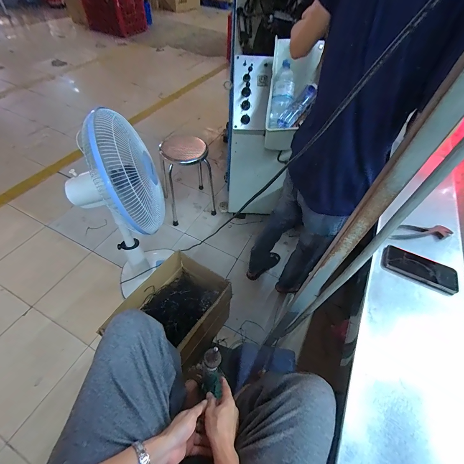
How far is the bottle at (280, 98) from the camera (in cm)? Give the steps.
Edge pixels: (285, 59), (277, 127)
Actual size parallel to the image plane ≈ 28.8 cm
Size in pixels = √((285 − 277)² + (127 − 59)²) = 68 px
Focal length ≈ 240 px
Distance = focal length × actual size / size in pixels = 240 × 28.8 / 68 = 101.6 cm
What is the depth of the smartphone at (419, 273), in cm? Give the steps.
Edge pixels: (382, 254), (458, 285)
Actual size parallel to the image plane ≈ 21.6 cm
Size in pixels = √((458 − 382)² + (285 − 254)²) = 82 px
Distance = focal length × actual size / size in pixels = 240 × 21.6 / 82 = 63.2 cm
